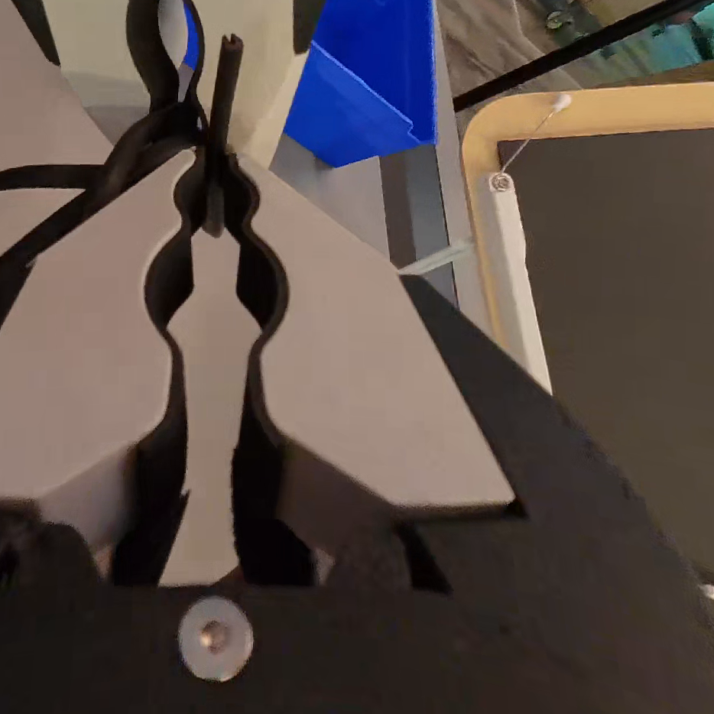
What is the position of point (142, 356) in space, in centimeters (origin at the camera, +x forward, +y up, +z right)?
(7.8, 0.0, -2.8)

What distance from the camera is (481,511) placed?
73mm

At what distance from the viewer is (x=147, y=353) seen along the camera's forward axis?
0.257 ft

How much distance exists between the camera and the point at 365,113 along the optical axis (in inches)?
19.12

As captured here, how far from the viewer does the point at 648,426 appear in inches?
16.04

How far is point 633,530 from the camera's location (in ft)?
0.247

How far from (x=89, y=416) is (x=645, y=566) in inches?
2.29

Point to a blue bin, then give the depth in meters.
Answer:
(368, 53), 0.596 meters

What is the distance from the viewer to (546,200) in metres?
0.418

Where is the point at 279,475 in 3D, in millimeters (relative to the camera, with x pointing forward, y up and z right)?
(75, -13, -10)

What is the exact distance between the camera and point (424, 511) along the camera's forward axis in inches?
2.82

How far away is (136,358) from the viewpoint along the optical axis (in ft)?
0.254
